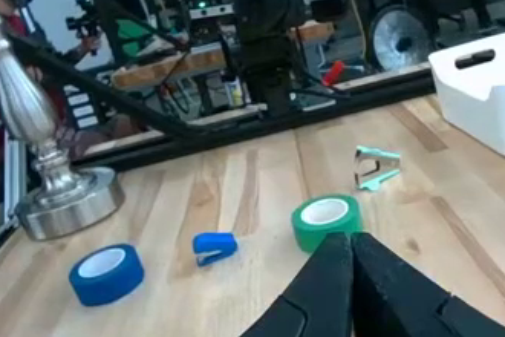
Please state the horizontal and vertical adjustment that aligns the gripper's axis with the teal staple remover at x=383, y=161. Go 63 mm right and 113 mm down.
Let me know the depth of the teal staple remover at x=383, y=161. The depth is 523 mm.
